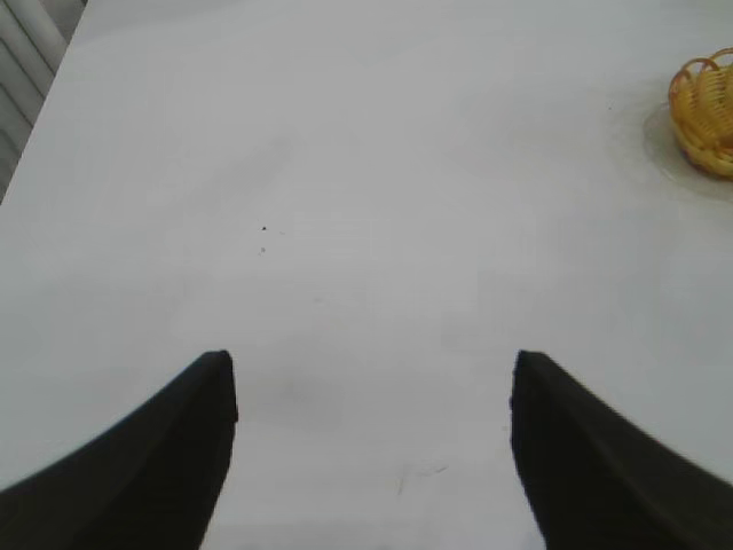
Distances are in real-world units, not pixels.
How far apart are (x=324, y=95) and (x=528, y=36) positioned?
0.661ft

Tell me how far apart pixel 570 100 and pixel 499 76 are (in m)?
0.066

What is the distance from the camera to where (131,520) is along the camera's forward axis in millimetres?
66

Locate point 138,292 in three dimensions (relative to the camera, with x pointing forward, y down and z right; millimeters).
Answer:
(417, 23, -165)

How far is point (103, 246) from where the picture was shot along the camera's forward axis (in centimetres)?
44.2

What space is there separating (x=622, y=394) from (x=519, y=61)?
1.044 feet

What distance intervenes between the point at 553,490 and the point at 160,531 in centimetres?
6.6

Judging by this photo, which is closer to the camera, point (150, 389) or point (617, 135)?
point (150, 389)

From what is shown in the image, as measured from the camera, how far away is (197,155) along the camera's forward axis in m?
0.492

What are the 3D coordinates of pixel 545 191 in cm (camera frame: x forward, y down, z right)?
(44.7, -5.1, 13.0)

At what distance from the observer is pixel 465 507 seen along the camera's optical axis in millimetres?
324

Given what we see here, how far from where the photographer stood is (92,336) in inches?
15.69

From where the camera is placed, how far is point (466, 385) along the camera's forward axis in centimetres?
36.2

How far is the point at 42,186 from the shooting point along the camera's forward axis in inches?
18.91

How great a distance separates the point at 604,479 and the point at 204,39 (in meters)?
0.588

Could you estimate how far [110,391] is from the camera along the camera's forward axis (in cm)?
37.5

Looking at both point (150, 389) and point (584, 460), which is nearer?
point (584, 460)

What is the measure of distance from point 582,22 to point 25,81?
0.570 meters

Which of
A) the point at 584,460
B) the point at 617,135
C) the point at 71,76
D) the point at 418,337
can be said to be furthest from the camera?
the point at 71,76

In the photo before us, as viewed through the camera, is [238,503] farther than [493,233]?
No

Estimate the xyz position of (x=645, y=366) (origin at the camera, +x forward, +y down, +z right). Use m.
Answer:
(0.363, 0.065, 0.166)

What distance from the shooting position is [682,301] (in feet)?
1.269

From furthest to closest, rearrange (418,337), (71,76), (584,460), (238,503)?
(71,76) > (418,337) > (238,503) > (584,460)
